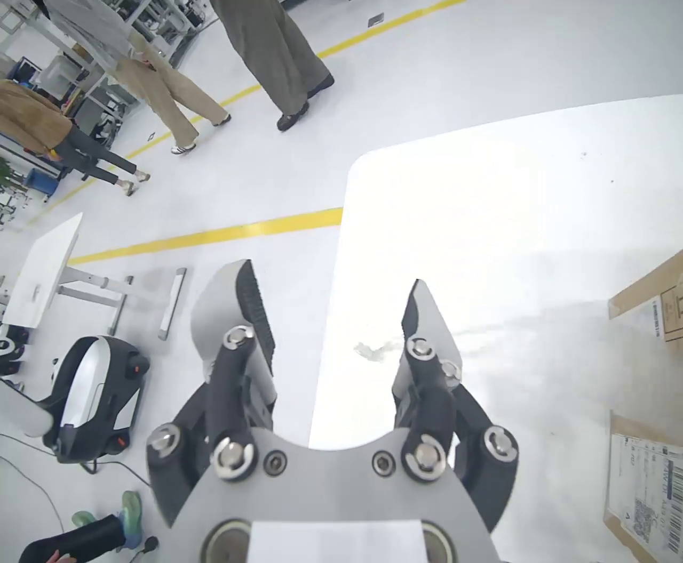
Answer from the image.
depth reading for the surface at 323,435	0.37 m.
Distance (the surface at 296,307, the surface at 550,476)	1.03 m.
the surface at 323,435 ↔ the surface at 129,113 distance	4.91 m.
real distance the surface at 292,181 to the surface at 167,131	2.01 m.
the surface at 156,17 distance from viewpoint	3.01 m.
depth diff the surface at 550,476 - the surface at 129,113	-3.14 m.
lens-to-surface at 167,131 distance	2.49 m.
